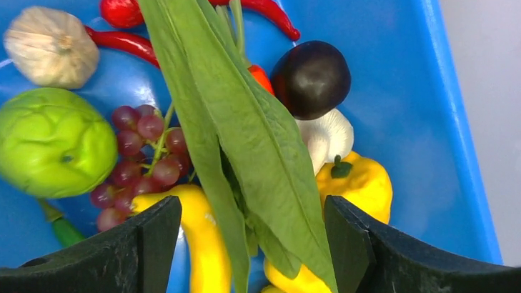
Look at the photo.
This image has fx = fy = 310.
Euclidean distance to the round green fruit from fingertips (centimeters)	11
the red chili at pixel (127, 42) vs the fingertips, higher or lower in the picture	higher
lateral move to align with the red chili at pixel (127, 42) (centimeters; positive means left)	+9
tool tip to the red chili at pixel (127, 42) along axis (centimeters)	12
